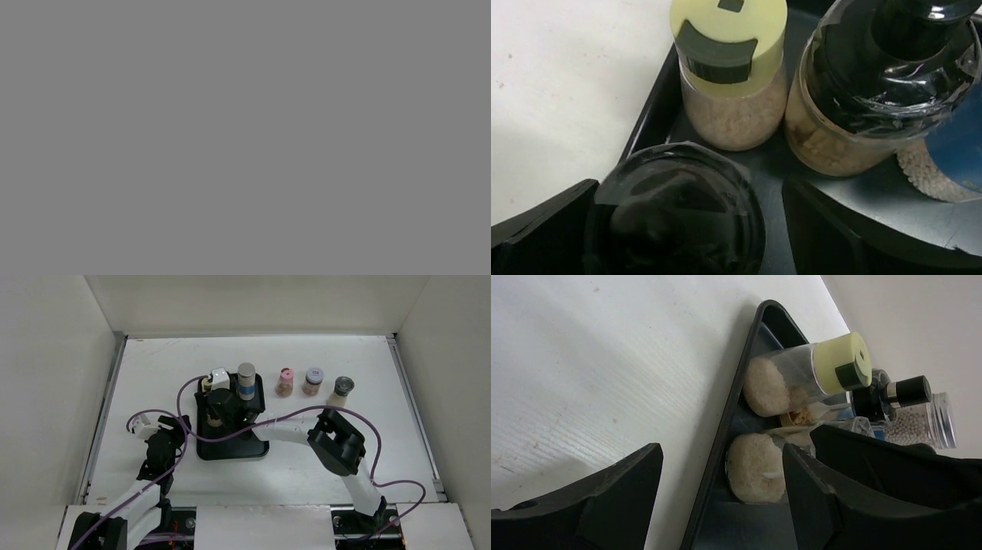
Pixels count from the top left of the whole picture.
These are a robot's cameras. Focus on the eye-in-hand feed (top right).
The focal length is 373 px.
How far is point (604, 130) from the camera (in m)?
0.252
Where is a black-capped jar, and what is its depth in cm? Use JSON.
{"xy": [673, 234], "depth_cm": 11.8}
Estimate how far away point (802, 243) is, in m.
0.119
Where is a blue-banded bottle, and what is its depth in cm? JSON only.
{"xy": [966, 139], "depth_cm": 15.3}
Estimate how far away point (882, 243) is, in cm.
7.8
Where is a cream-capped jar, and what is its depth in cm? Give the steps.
Position in the image: (728, 50)
Edges: (679, 57), (782, 57)
Size in pixels = 782 − 679 = 103 px
Real size ≈ 4.2 cm
Depth = focal length × real size / size in pixels = 373 × 4.2 / 103 = 15.2 cm
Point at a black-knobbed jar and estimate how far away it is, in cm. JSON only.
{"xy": [890, 69], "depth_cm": 12.4}
